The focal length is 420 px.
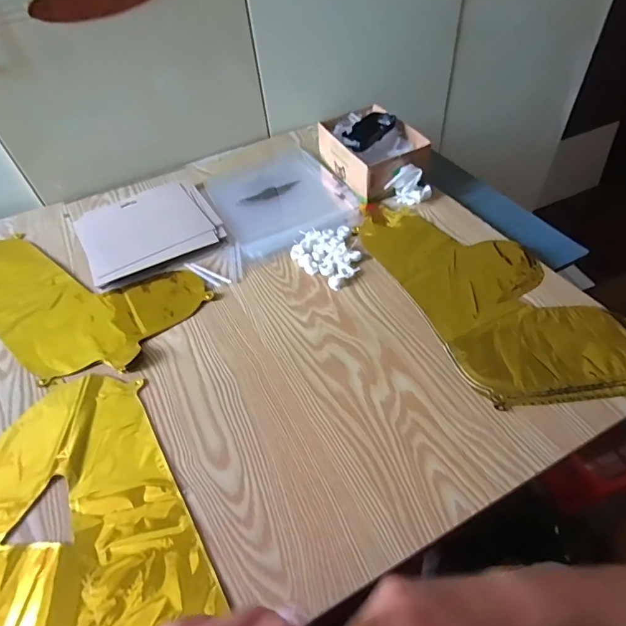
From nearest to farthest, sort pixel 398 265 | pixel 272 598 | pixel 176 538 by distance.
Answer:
pixel 272 598, pixel 176 538, pixel 398 265

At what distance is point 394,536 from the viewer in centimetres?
37.4

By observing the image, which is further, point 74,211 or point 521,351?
point 74,211

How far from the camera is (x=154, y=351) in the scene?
55.1 centimetres

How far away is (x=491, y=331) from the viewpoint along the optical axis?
20.22 inches

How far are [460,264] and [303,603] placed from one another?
0.47m

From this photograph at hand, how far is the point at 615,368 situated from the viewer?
0.47 metres

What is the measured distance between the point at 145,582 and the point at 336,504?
0.611 ft

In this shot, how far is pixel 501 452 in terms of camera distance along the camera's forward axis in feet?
1.38

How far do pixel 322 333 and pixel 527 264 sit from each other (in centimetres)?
31.3

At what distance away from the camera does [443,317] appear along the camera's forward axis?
1.788 feet

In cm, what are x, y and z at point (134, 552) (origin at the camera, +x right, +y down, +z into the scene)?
(-16.9, 22.7, 38.3)

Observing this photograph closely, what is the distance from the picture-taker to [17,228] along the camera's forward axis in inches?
30.33

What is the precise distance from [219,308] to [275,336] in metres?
0.10

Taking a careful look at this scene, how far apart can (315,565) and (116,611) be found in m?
0.18

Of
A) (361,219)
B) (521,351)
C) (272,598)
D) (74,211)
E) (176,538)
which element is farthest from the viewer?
(74,211)

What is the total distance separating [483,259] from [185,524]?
51.2 cm

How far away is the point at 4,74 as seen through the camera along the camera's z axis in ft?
2.20

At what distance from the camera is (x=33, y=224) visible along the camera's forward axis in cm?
77.2

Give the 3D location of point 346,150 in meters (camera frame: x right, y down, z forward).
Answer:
(0.056, -0.271, 0.722)

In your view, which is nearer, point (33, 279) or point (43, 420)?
point (43, 420)

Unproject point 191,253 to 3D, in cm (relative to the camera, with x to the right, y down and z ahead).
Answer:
(-19.2, -9.3, 67.5)

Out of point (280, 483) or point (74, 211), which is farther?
point (74, 211)
